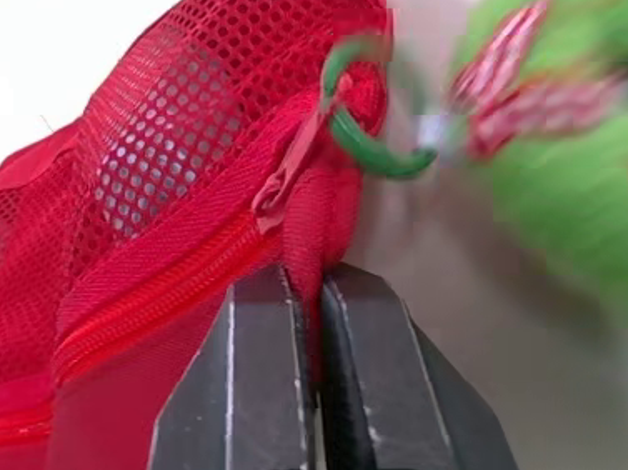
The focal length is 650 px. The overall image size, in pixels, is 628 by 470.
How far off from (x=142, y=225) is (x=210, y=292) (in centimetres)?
3.0

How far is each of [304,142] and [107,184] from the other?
0.235 ft

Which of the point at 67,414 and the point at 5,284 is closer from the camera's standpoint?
the point at 67,414

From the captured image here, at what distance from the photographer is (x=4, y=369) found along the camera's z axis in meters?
0.174

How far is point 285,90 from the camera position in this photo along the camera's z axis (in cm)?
13.7

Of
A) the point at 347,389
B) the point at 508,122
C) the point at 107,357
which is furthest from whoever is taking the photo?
the point at 107,357

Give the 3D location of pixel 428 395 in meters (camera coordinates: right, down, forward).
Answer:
(0.011, 0.016, 0.067)

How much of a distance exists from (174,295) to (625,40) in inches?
3.40

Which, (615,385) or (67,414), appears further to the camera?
(67,414)

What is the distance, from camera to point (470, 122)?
94mm

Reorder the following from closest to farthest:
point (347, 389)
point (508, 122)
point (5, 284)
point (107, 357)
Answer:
1. point (347, 389)
2. point (508, 122)
3. point (107, 357)
4. point (5, 284)

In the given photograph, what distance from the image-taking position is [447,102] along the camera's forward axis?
10.1 cm

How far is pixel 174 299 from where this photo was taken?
0.127m

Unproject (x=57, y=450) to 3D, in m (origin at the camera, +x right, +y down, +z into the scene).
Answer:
(-0.056, 0.048, 0.136)

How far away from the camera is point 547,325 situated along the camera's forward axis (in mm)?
95

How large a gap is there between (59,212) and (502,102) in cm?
14.1

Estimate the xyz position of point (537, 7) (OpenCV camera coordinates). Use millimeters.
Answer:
(32, -33, 100)

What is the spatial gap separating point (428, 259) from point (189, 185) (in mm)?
56

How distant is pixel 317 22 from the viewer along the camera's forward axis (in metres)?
0.141

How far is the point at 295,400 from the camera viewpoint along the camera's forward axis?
0.210ft

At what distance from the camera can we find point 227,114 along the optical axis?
0.140m

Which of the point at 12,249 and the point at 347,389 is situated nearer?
the point at 347,389
